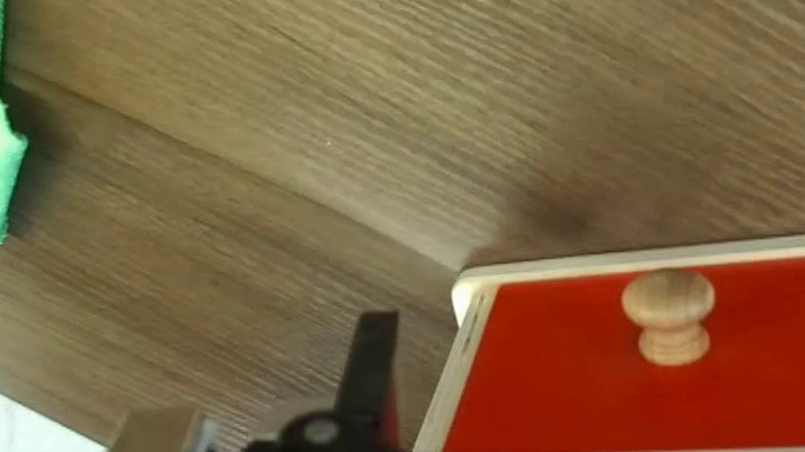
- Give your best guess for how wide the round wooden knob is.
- 19 millimetres.
